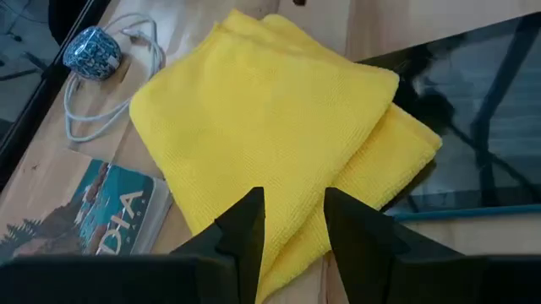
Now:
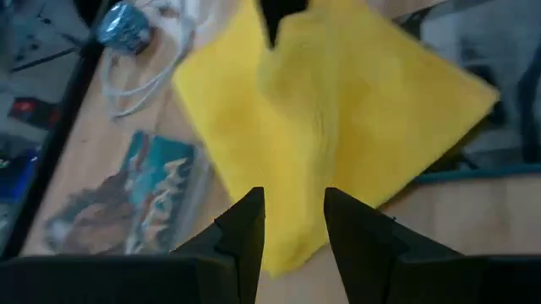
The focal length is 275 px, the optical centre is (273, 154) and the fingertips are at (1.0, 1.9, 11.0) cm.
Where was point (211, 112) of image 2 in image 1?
[170, 139]
